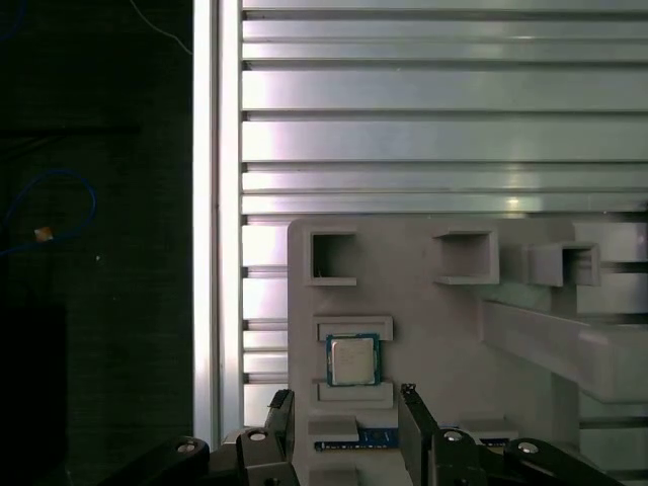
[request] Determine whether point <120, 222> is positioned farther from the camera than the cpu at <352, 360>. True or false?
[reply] true
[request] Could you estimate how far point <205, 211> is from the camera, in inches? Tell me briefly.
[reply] Point <205, 211> sits about 11.9 in away.
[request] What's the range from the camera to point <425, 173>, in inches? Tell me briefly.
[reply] It's about 12.1 in away.
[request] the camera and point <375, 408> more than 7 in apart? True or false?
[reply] true
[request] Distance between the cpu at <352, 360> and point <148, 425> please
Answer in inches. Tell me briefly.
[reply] Looks like 42.7 in.
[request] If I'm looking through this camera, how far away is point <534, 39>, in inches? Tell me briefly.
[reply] Maybe 12.3 in.
